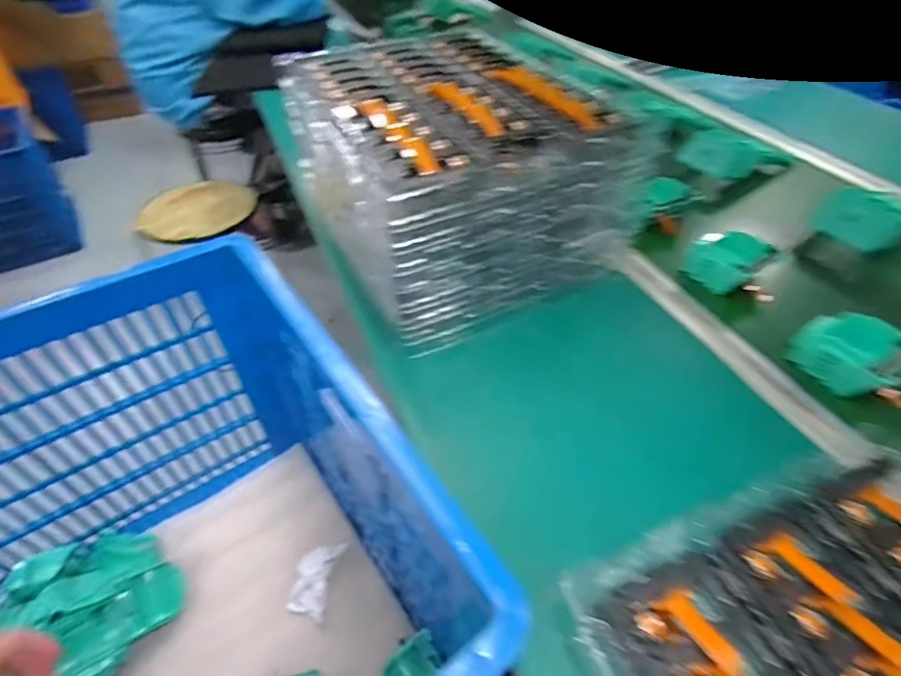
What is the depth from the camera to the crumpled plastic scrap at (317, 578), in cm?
61.7
